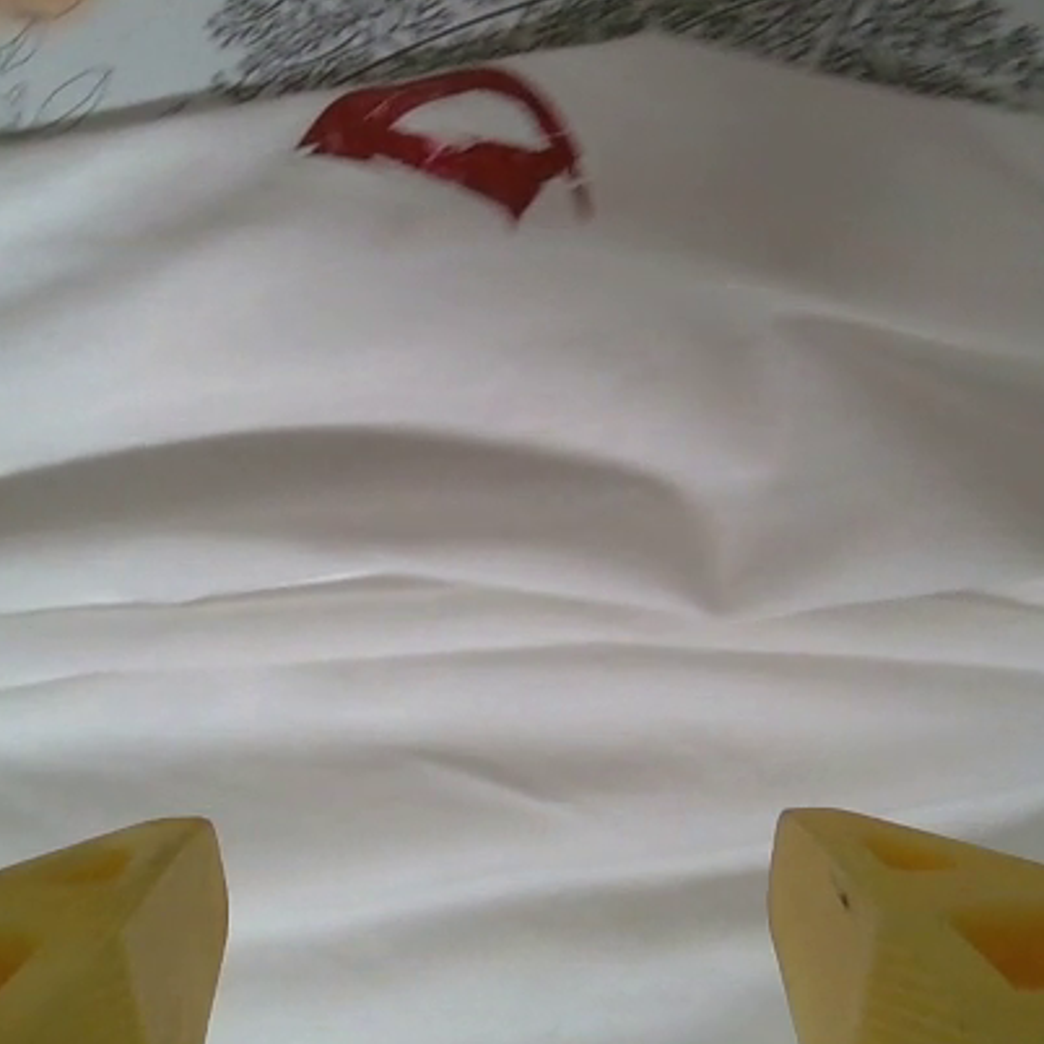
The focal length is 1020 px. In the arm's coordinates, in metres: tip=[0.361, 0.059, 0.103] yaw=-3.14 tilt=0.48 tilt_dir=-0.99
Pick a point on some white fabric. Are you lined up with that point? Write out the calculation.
White fabric: at (180, 463)
Spot straight below the gripper: (630, 655)
Error right in the image ≈ -0.088 m
Error up in the image ≈ 0.035 m
Image right, in the arm's axes = (cos(yaw), sin(yaw)) = (cos(-3.14), sin(-3.14)) = (-1.000, -0.002)
Image up, in the arm's axes = (-sin(yaw), cos(yaw)) = (0.002, -1.000)
Move = error right * image right + error up * image up = -0.088 * (-1.000, -0.002) + 0.035 * (0.002, -1.000) = (0.088, -0.035) m
Goal = tip + move = (0.361, 0.059) + (0.088, -0.035) = (0.449, 0.024) m
Length of the move = sqrt(0.088^2 + (-0.035)^2) = 0.095 m
Lined up (within 0.02 m)? 0.095 >= 0.02, so no
